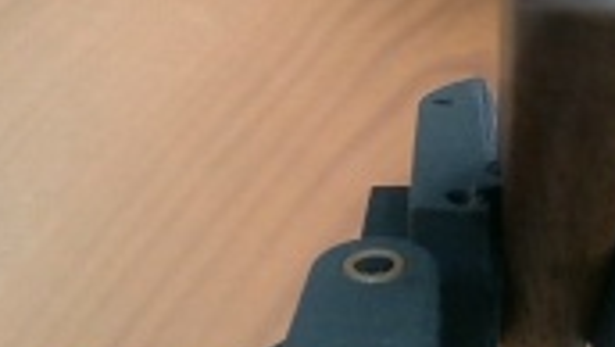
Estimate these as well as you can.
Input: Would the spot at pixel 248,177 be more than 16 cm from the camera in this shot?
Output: Yes
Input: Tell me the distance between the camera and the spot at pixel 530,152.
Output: 6.8 cm
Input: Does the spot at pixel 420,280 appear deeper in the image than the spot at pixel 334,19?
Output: No
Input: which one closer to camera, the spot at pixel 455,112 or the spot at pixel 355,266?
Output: The spot at pixel 355,266
